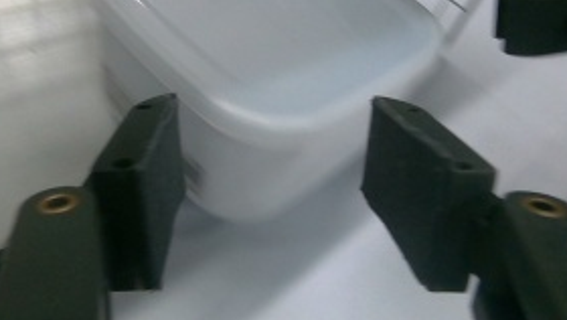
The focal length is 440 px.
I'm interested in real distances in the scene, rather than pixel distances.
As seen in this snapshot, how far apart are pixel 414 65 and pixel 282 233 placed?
3.56 inches

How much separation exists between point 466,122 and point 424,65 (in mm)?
131

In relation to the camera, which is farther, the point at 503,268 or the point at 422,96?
the point at 422,96

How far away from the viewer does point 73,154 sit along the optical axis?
17.9 cm

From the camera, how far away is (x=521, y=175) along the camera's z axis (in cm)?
27.2

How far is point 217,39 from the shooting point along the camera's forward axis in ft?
0.491

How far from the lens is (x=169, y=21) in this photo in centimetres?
14.9

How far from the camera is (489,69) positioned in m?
0.342

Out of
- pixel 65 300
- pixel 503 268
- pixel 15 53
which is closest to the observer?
pixel 65 300

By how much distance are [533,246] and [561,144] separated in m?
0.278

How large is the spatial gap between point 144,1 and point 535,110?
282mm

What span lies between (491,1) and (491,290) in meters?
0.426

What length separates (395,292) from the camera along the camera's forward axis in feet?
0.648

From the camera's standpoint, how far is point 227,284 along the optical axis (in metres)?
0.178

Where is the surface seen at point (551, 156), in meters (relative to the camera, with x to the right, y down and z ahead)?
(0.168, -0.002, 0.291)

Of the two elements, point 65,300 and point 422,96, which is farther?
point 422,96

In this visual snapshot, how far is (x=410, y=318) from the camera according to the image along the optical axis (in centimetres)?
19.1

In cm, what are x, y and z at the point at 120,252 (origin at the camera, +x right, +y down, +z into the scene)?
(-3.0, 1.7, 7.8)

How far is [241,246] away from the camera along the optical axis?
0.191m

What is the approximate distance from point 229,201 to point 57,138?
0.086 m

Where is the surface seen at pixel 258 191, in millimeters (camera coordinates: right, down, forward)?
(-9, 11, 155)

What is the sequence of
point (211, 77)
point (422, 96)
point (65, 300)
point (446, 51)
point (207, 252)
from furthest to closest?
point (446, 51) → point (422, 96) → point (207, 252) → point (211, 77) → point (65, 300)

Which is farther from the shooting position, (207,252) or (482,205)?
(207,252)
